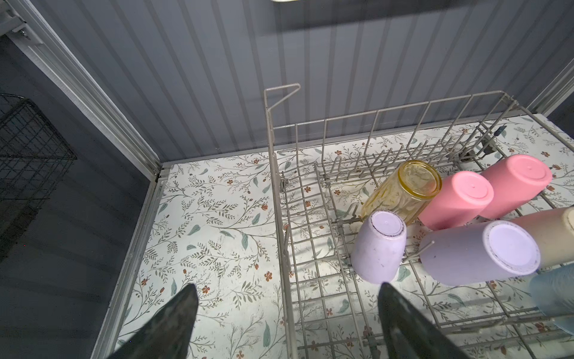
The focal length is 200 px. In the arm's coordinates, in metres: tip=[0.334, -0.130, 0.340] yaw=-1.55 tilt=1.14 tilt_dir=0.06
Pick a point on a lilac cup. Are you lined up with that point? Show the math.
Lilac cup: at (381, 237)
Going straight down, the gripper lands at: (303, 335)
Error right in the picture ≈ 0.120 m
Error up in the picture ≈ 0.097 m
Picture right, in the arm's axes = (cos(yaw), sin(yaw)) = (cos(-1.55), sin(-1.55)) = (0.021, -1.000)
Picture up, in the arm's axes = (-sin(yaw), cos(yaw)) = (1.000, 0.021)
Move = error right × picture right + error up × picture up = 0.120 × (0.021, -1.000) + 0.097 × (1.000, 0.021) = (0.100, -0.118) m
Target = tip + move = (0.334, -0.130) + (0.100, -0.118) = (0.434, -0.248) m
Length of the move = √(0.100² + (-0.118)²) = 0.155 m
Lined up (within 0.02 m)? 0.155 ≥ 0.02, so no
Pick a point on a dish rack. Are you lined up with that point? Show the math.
Dish rack: at (315, 226)
Going straight down, the gripper lands at: (303, 335)
Error right in the picture ≈ 0.040 m
Error up in the picture ≈ 0.189 m
Picture right, in the arm's axes = (cos(yaw), sin(yaw)) = (cos(-1.55), sin(-1.55)) = (0.021, -1.000)
Picture up, in the arm's axes = (-sin(yaw), cos(yaw)) = (1.000, 0.021)
Move = error right × picture right + error up × picture up = 0.040 × (0.021, -1.000) + 0.189 × (1.000, 0.021) = (0.190, -0.036) m
Target = tip + move = (0.334, -0.130) + (0.190, -0.036) = (0.524, -0.166) m
Length of the move = √(0.190² + (-0.036)²) = 0.193 m
Lined up (within 0.02 m)? 0.193 ≥ 0.02, so no
